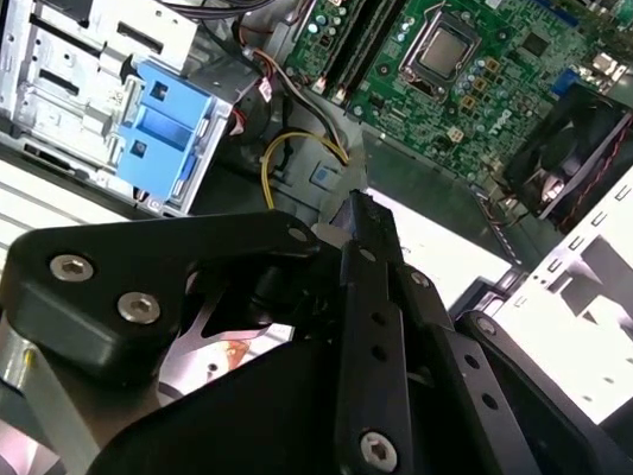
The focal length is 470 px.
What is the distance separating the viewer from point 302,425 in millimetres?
73

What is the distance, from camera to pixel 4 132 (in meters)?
0.319

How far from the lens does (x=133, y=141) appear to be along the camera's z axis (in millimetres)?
315

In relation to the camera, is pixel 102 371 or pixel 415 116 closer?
pixel 102 371

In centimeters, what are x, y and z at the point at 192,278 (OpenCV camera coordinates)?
(-2.4, 0.8, 9.2)

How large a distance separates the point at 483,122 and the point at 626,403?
469 millimetres

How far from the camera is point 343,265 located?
112 millimetres

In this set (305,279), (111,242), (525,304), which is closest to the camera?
(111,242)

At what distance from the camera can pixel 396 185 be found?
0.366 metres

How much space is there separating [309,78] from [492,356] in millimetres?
371

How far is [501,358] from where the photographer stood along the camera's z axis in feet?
0.360

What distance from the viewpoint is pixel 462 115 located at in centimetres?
44.3

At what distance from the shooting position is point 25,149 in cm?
32.6

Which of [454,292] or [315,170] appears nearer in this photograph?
[454,292]

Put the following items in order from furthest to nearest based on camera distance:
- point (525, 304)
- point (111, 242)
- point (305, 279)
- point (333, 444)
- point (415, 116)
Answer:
1. point (415, 116)
2. point (525, 304)
3. point (305, 279)
4. point (111, 242)
5. point (333, 444)

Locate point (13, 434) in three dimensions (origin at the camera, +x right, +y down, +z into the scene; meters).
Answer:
(-0.252, 0.164, 0.389)

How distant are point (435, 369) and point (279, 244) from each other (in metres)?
0.044

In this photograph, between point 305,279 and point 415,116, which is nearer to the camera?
point 305,279

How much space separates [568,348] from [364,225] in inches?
22.05

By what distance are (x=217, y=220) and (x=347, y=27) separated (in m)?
0.353

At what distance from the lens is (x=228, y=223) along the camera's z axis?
0.355 feet

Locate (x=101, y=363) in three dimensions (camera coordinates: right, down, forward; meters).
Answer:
(-0.032, 0.019, 0.071)

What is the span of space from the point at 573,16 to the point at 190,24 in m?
0.297
